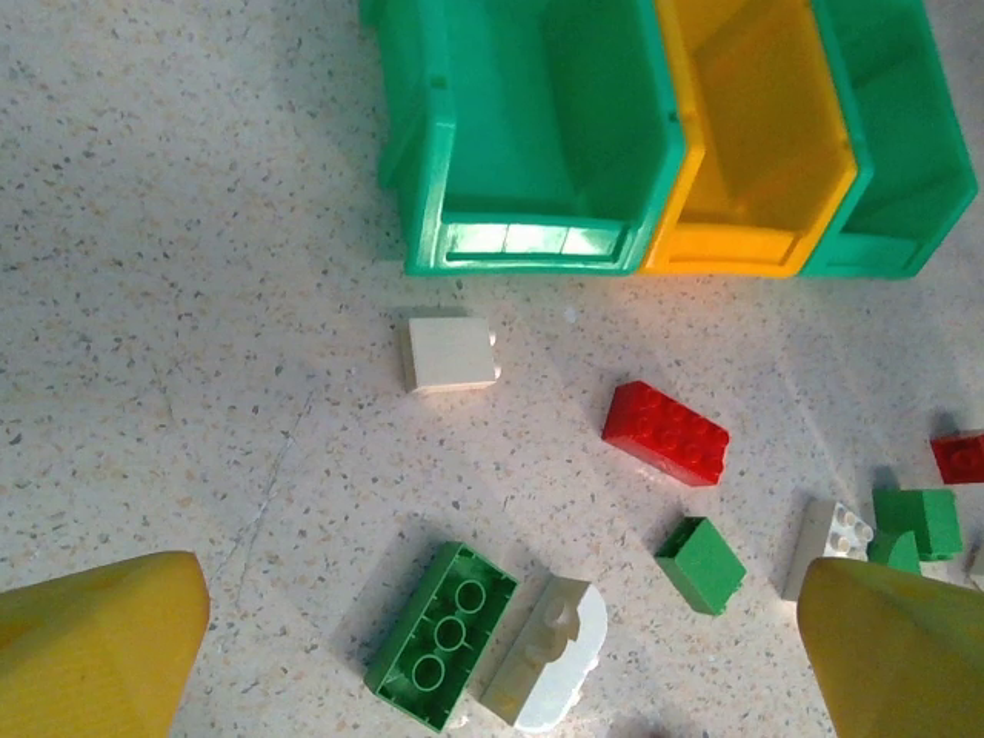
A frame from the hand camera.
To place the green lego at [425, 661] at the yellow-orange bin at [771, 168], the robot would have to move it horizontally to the right in the image.
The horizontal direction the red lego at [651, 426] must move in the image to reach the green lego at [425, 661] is left.
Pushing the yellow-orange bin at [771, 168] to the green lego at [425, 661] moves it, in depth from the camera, closer
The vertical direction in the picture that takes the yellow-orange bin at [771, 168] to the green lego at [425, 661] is down.
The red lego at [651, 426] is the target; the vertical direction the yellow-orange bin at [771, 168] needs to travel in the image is down.
